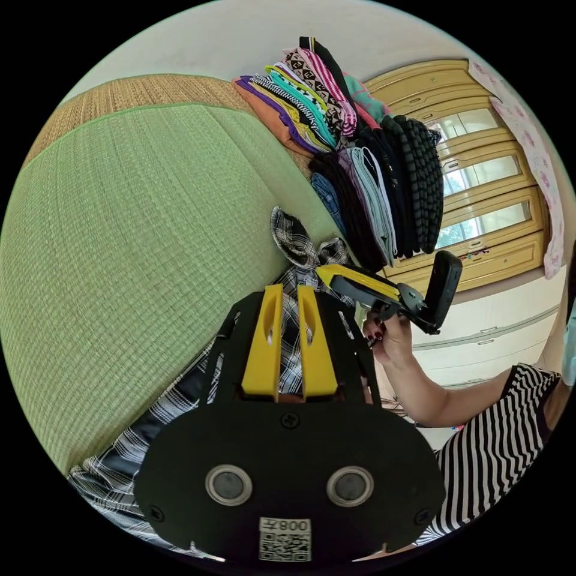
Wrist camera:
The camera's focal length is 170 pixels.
When the surface at x=305, y=150 and the surface at x=280, y=156 are compared by distance to the camera, the closer is the surface at x=280, y=156.
As far as I can tell, the surface at x=245, y=238 is 25.1 cm from the camera.
As far as I can tell, the surface at x=254, y=176 is 28.7 cm from the camera.
